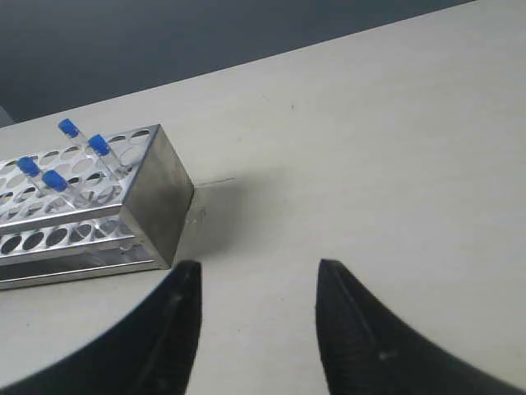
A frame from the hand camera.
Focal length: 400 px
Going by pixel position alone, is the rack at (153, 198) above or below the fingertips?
Above
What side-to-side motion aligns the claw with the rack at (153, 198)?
0.092m left
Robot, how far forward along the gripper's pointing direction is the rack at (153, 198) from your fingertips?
Around 0.226m
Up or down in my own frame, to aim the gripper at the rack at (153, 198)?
Down
